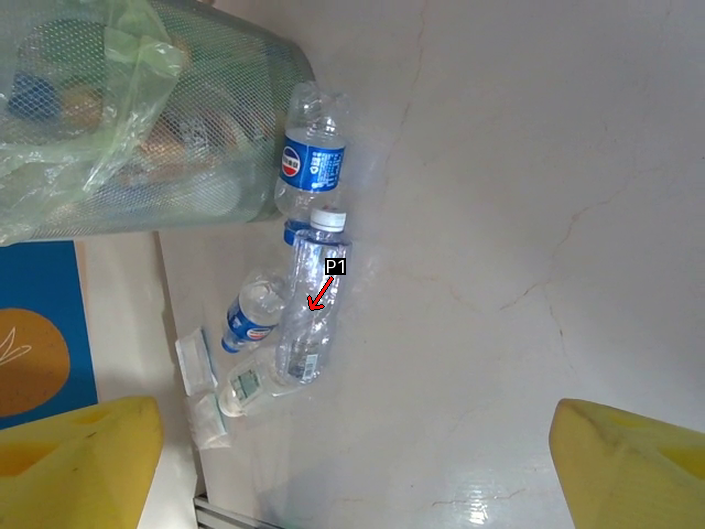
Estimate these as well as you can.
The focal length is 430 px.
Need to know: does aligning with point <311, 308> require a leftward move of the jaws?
yes

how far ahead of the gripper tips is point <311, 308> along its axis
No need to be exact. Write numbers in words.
twenty-eight centimetres

